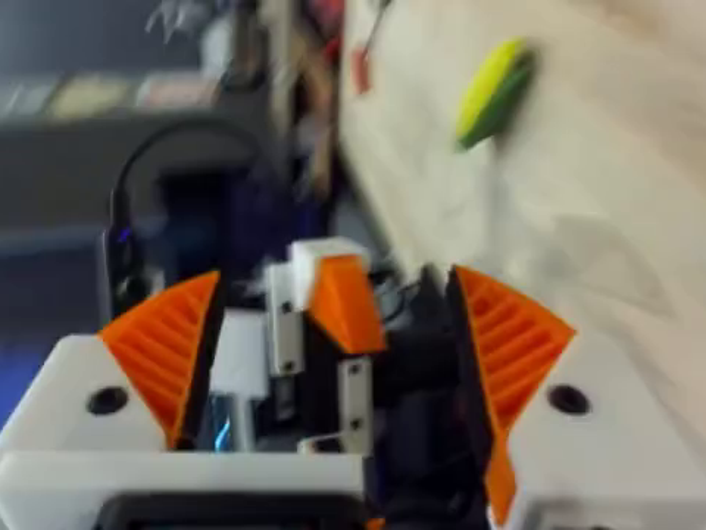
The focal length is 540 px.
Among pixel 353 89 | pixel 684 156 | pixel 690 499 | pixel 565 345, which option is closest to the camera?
pixel 690 499

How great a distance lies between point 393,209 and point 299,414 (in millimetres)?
373

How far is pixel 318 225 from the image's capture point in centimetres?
104.5

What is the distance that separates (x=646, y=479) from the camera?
127 millimetres

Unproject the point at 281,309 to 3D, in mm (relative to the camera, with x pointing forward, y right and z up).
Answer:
(344, -46, -29)

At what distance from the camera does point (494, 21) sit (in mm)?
425

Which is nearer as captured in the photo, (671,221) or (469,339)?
(469,339)

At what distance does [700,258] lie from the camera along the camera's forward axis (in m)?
0.266

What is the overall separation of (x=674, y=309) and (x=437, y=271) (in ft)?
0.987

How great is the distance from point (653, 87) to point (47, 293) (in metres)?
3.173

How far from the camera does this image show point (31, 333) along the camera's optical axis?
2.639m

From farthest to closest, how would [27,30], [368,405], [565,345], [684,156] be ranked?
1. [27,30]
2. [368,405]
3. [684,156]
4. [565,345]

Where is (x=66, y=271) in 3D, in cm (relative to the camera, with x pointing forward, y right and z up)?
(303.5, -166.3, -3.9)

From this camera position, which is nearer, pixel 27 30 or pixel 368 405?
pixel 368 405

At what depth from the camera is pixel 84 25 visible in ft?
11.293

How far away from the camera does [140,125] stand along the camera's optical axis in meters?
3.322

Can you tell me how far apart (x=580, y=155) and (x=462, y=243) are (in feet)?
0.591

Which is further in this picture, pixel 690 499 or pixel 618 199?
pixel 618 199

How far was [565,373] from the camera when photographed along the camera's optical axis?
158 mm

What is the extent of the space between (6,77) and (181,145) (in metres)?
1.214

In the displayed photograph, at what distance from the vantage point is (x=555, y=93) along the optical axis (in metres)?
0.359

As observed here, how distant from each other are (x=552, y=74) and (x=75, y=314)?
293.7 centimetres

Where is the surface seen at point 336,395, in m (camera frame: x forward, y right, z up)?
(0.370, -0.012, -0.089)
